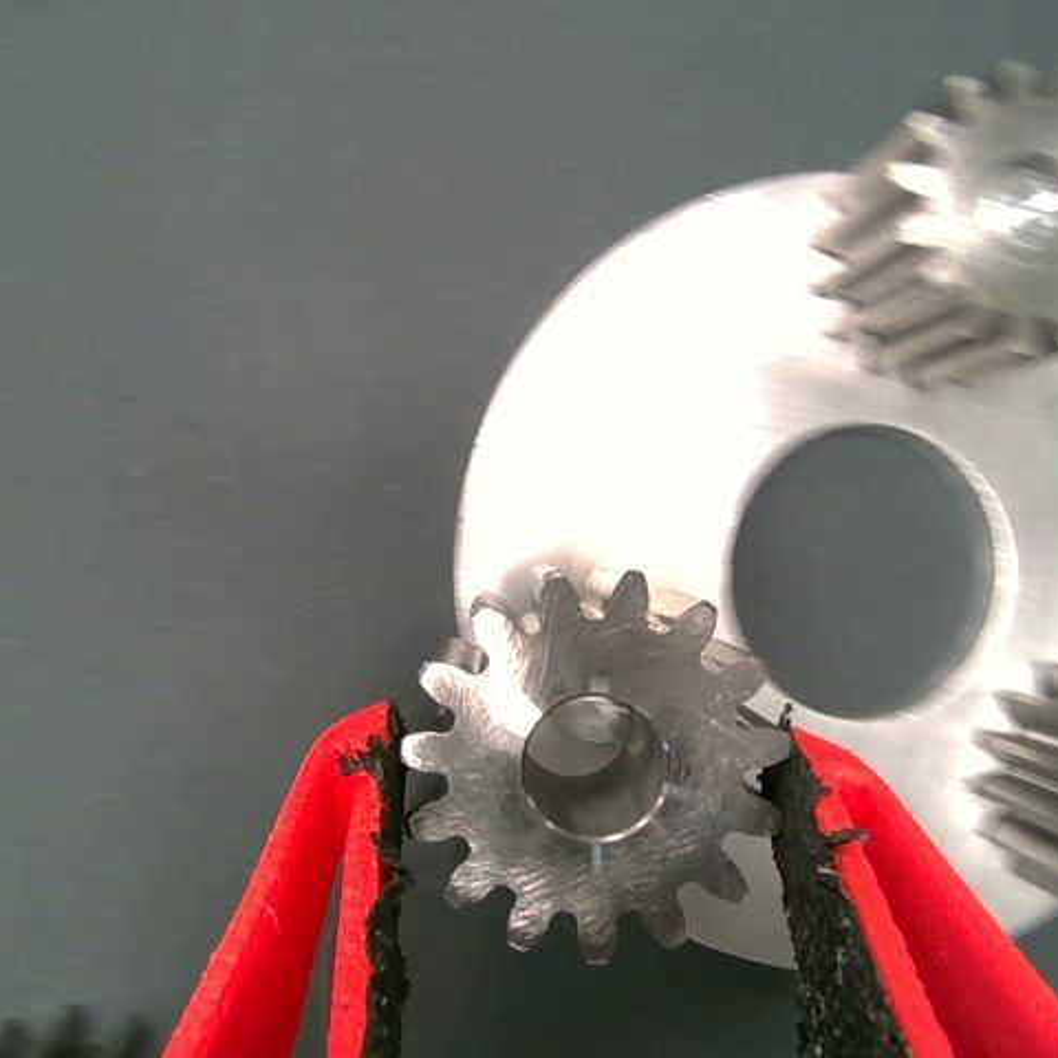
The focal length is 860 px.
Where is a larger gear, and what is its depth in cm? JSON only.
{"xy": [600, 759], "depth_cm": 9.3}
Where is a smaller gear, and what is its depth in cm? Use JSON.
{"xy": [986, 241], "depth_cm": 12.3}
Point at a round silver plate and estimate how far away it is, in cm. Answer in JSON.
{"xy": [682, 364], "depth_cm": 14.6}
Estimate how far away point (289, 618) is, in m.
0.147
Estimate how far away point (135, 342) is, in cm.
14.5
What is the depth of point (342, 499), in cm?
14.8
